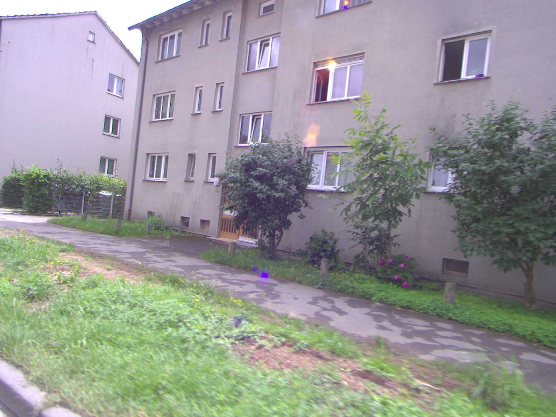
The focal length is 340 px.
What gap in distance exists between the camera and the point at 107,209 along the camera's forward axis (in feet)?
58.8

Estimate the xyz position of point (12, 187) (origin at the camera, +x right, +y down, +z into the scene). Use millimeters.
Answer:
(-13410, -1013, 17147)

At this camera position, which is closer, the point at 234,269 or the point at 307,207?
the point at 234,269

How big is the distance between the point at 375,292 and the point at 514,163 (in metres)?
3.31

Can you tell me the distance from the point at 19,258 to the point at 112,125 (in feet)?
67.6

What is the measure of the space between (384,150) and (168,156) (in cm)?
1080

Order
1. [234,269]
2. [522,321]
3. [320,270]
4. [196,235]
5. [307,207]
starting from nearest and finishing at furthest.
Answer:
[522,321]
[234,269]
[320,270]
[307,207]
[196,235]

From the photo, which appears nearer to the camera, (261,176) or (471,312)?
(471,312)

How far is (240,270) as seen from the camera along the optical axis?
773cm

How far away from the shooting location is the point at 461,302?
6.51 meters

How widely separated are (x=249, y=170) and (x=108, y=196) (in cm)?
1233

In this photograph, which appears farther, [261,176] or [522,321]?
[261,176]

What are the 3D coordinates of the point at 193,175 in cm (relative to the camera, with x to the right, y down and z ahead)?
(-353, -130, 1420)

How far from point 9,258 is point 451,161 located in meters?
8.79

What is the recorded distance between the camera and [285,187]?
786cm

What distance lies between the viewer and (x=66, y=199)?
16.5 meters

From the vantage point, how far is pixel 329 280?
685 cm

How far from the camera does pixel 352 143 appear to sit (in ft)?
21.3

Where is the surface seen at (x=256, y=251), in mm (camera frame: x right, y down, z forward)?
(-660, 1294, 10761)

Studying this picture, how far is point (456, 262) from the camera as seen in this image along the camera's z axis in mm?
8279

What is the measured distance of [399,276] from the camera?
7.01m

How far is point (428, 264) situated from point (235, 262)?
184 inches

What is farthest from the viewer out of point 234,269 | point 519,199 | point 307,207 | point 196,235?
point 196,235
